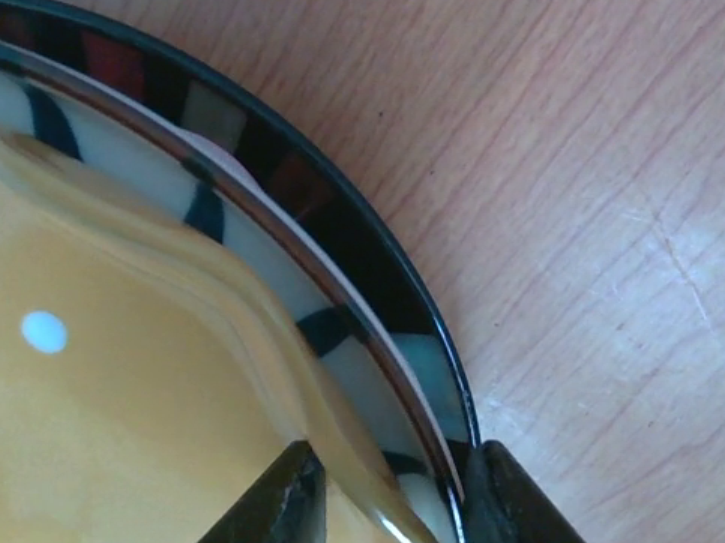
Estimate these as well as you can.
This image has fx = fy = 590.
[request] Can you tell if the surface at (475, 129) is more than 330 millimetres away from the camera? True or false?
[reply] false
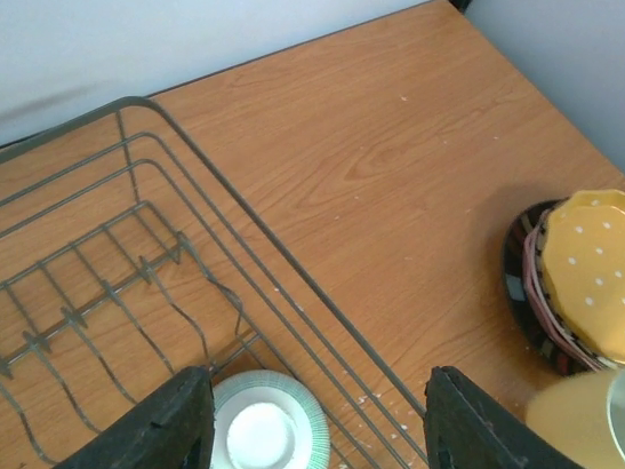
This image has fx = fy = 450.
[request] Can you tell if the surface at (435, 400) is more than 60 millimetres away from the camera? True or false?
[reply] true
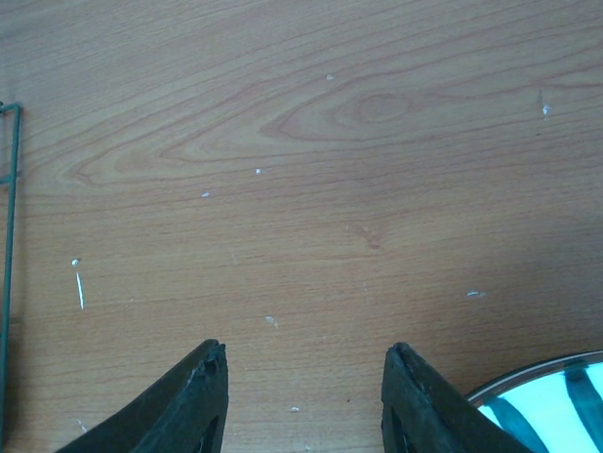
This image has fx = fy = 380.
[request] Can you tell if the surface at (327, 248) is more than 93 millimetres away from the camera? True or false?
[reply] true
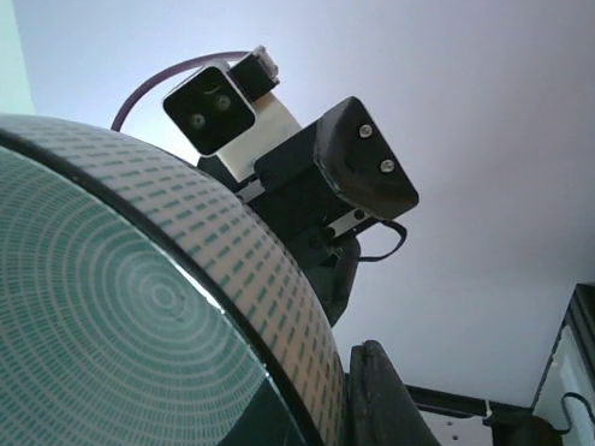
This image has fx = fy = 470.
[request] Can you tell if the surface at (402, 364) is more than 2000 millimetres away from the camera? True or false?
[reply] false
